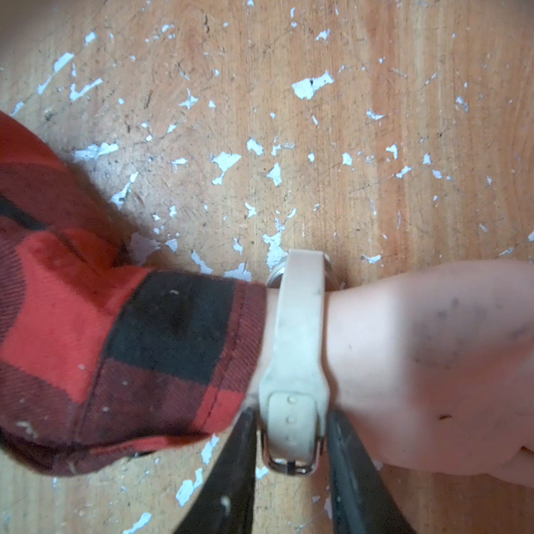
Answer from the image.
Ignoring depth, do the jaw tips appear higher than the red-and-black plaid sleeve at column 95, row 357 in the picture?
No
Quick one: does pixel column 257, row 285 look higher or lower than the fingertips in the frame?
Higher
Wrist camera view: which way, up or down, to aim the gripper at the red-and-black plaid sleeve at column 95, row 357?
Up
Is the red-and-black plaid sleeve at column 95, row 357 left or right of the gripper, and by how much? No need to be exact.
56 mm left
